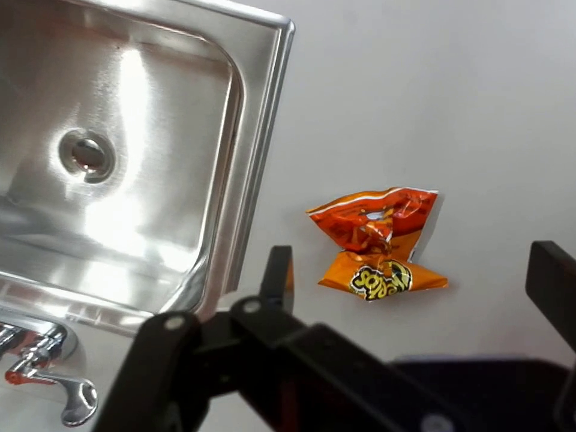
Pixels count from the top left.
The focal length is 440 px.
Relative to the camera, is the spot at pixel (51, 246) farther off than the bag at (354, 225)?
yep
Relative to the camera, is the spot at pixel (425, 299) farther off than the spot at pixel (205, 257)?
nope
Relative to the camera, is the spot at pixel (453, 352) farther off than the spot at pixel (12, 154)?
nope
What depth does the camera see the spot at pixel (200, 297) at?
48.6 cm
What is the distance between the camera and the spot at pixel (60, 281)?
52.7 cm
